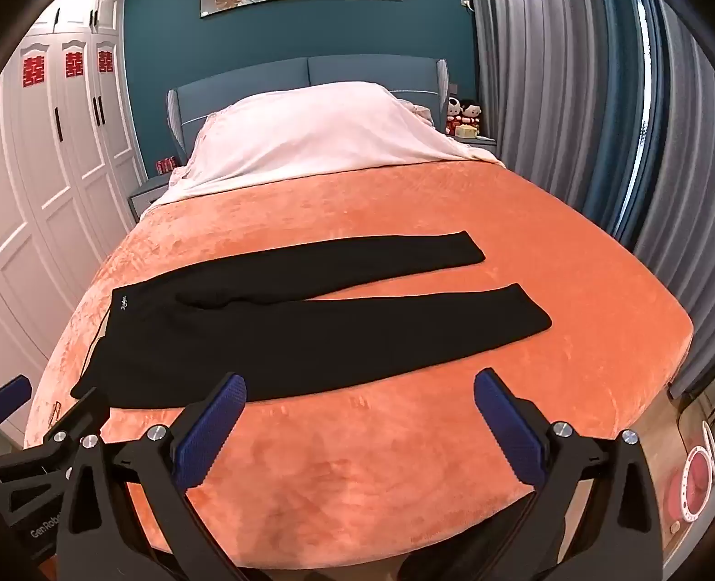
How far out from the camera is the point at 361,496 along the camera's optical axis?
25.7 centimetres

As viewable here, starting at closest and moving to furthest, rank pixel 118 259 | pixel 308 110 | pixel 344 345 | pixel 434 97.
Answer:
pixel 344 345 < pixel 118 259 < pixel 308 110 < pixel 434 97

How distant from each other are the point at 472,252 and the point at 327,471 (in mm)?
536

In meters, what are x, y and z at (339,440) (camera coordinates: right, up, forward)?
(-0.023, -0.188, 0.315)

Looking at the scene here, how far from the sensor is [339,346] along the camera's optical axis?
0.425 meters

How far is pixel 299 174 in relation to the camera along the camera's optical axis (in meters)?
1.089

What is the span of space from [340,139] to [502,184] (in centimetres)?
72.1

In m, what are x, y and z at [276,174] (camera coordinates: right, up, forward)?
(-0.343, 0.496, 1.090)

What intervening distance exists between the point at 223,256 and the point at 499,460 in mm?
719

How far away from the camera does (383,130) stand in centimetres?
111.4

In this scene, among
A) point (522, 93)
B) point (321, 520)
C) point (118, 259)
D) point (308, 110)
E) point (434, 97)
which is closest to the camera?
point (321, 520)

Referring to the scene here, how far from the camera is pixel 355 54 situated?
56.95 inches

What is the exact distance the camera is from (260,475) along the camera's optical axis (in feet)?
0.907

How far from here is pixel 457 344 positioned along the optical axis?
0.416m

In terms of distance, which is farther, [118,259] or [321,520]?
[118,259]

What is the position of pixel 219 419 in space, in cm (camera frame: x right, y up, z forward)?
(-5.3, -5.0, 9.1)

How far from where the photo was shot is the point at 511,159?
1664mm

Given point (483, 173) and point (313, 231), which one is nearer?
point (313, 231)

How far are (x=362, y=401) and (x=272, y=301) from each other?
0.825ft

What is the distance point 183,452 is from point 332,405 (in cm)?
31.1

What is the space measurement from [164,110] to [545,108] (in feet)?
8.737

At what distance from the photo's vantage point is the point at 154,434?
6.5cm

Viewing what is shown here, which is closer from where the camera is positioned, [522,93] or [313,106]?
[313,106]
